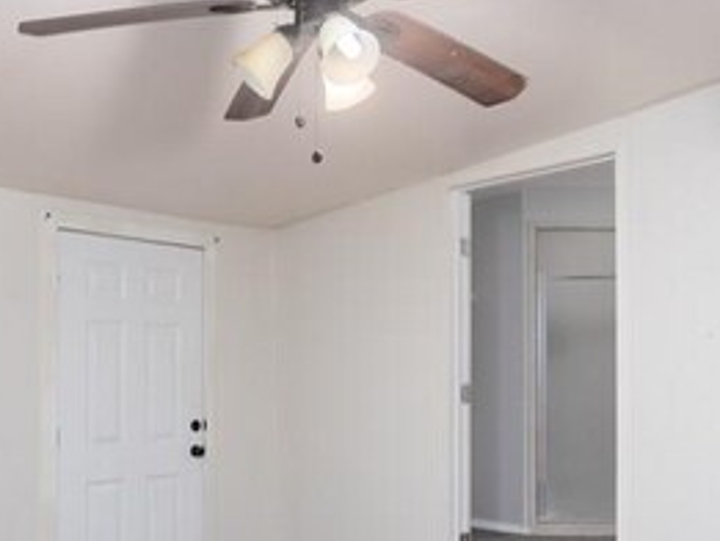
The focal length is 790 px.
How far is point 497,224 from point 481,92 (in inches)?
158

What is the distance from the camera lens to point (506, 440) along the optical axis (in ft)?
19.3

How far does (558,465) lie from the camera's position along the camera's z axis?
5861 mm

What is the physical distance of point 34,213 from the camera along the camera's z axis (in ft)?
11.7

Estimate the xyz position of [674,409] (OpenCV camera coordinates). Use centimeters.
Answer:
(117, 56, 329)

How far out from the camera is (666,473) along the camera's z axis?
3280 millimetres

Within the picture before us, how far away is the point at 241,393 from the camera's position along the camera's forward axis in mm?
4489

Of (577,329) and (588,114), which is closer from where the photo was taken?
(588,114)

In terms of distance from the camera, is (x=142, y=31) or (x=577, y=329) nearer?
(x=142, y=31)

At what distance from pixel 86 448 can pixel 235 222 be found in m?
1.56

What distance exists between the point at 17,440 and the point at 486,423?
361 centimetres

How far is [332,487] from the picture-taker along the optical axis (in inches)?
171

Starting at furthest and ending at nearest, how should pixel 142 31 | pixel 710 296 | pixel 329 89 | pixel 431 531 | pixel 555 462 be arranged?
pixel 555 462
pixel 431 531
pixel 710 296
pixel 142 31
pixel 329 89

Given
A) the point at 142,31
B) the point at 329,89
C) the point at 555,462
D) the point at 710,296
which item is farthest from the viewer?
the point at 555,462

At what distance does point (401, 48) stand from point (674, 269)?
188cm

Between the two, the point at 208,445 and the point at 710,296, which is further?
the point at 208,445

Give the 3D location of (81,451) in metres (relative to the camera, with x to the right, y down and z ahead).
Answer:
(-1.38, 0.89, 3.63)

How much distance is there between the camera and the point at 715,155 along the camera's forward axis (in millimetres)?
3304

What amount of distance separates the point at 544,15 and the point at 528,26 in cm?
7

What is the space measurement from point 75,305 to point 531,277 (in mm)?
3401

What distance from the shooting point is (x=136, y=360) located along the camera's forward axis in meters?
3.94

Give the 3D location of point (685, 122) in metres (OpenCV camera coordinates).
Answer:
(1.19, -0.53, 3.39)

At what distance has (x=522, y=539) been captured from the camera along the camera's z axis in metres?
5.44
